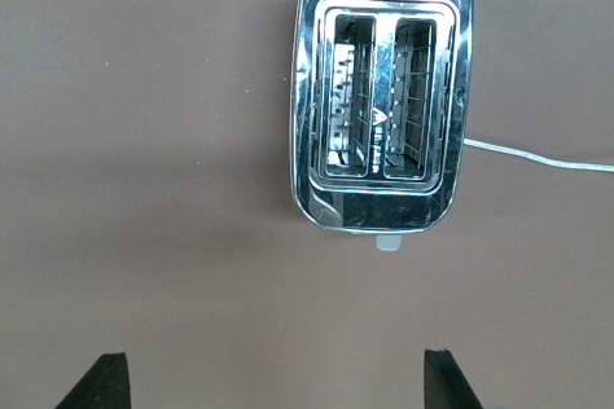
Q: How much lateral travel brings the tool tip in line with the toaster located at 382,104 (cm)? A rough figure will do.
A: 8cm right
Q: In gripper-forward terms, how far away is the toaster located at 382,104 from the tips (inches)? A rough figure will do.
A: approximately 11in
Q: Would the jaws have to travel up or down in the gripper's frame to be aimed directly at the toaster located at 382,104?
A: up
